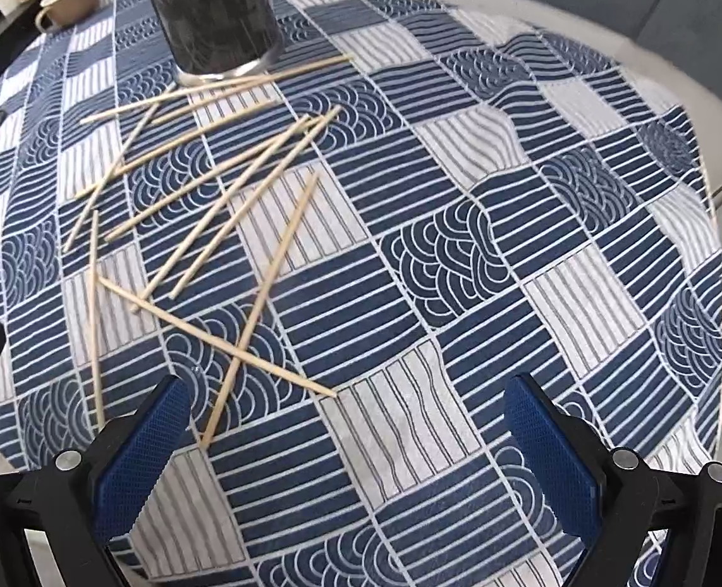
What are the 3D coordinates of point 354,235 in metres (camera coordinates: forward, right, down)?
(0.245, -0.004, -0.037)

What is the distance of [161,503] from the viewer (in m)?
0.183

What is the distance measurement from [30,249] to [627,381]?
46.9cm

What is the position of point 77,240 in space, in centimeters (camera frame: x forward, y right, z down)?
(24.5, -22.2, -3.9)

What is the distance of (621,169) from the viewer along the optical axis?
269mm

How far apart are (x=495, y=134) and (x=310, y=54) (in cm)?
18.8

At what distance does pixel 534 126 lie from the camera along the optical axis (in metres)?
0.281

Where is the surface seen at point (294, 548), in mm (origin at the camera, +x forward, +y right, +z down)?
(178, -34, 140)

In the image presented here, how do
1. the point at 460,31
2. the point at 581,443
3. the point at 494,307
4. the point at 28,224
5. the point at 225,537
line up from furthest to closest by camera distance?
the point at 460,31 > the point at 28,224 > the point at 494,307 > the point at 225,537 > the point at 581,443

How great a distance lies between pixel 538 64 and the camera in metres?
0.313

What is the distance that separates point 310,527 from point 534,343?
0.548 feet

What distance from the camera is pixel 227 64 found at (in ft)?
0.934

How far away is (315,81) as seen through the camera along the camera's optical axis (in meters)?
0.299

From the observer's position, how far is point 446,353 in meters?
0.218

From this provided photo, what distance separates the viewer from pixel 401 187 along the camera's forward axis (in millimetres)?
258

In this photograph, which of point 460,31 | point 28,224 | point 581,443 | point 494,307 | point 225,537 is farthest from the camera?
point 460,31

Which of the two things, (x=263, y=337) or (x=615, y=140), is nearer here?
(x=263, y=337)

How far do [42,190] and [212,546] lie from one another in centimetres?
33.3

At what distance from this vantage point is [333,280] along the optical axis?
234 mm

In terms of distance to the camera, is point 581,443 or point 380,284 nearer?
point 581,443

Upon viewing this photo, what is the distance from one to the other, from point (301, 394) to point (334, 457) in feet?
0.131

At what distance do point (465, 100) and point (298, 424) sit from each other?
277 mm

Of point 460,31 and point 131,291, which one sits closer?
point 131,291
